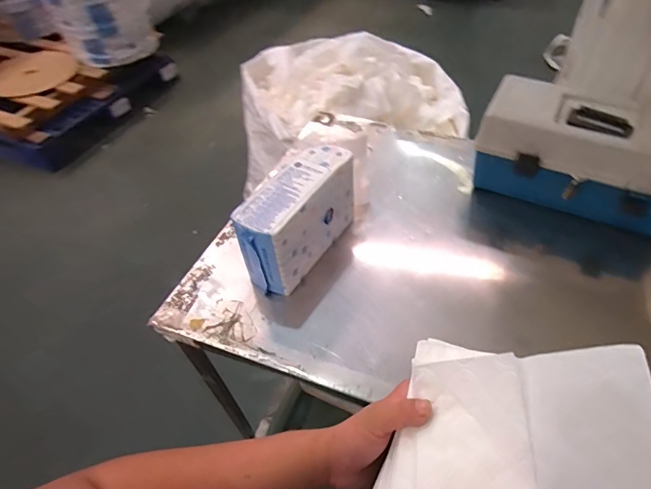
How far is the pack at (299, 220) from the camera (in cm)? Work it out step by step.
Edge pixels: (351, 153), (248, 274)
True span ≈ 29.2 cm
Span in the image = √((351 - 248)² + (274 - 153)²) = 159 px
Focal length ≈ 410 px
Distance = focal length · true span / span in the image = 410 · 29.2 / 159 = 75.3 cm
